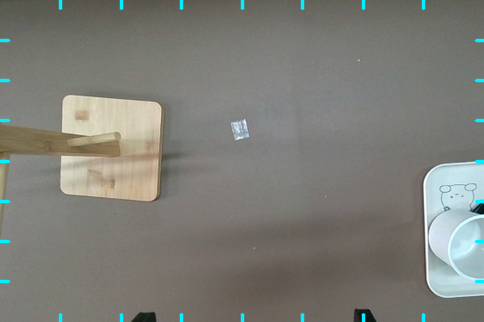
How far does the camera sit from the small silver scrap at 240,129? The small silver scrap at 240,129 sits about 536 millimetres away.
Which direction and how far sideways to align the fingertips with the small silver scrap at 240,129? 51 millimetres left, more or less.
